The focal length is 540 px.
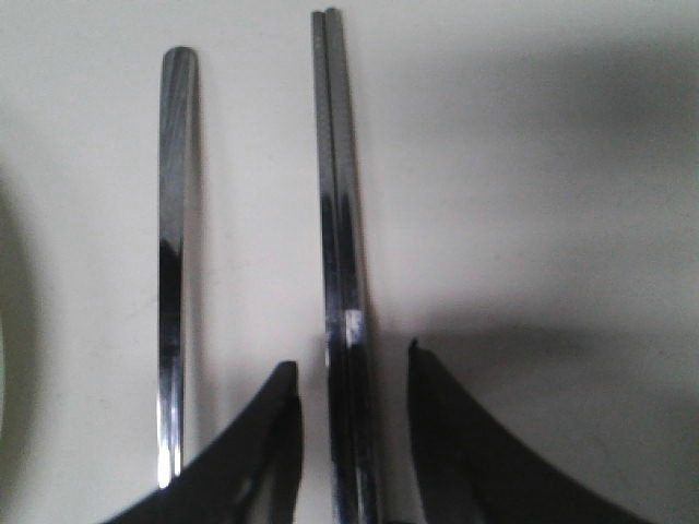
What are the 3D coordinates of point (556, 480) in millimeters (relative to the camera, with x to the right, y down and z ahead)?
(27, 29, 69)

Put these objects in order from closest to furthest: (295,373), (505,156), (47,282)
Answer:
1. (295,373)
2. (505,156)
3. (47,282)

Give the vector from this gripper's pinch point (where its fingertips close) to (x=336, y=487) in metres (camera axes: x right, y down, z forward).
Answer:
(-0.005, 0.025, 0.012)

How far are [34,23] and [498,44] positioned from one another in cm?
13.4

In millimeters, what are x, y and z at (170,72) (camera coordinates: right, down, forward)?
(-48, -49, 149)

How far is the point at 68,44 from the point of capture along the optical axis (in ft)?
0.519

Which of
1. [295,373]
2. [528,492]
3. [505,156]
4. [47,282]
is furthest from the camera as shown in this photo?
[47,282]

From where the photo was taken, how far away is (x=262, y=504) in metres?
0.070

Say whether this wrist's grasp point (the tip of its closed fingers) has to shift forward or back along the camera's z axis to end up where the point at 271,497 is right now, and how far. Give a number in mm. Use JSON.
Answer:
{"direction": "back", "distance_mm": 41}

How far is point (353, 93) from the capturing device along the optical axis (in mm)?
138

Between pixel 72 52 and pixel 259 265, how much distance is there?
0.280 ft

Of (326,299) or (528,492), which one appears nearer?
(528,492)

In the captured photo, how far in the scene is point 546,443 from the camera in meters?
0.122

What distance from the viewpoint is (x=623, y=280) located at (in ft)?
0.394

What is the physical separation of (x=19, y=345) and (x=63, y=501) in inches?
1.79

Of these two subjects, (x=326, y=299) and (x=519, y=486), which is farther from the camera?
(x=326, y=299)

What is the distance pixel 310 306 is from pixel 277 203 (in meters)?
0.028

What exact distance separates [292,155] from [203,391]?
66 mm

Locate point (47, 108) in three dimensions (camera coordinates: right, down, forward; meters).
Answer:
(-0.087, -0.041, 0.159)

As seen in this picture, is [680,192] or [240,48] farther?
[240,48]

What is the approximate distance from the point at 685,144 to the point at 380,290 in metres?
0.075

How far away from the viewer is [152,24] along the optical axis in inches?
5.99

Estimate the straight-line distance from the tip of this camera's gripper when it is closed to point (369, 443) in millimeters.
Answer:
18

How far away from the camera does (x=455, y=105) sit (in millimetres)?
131

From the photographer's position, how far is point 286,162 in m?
0.141

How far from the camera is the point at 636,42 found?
0.123m

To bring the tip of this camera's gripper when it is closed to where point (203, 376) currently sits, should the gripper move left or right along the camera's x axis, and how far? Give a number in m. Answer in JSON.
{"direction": "left", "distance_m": 0.040}
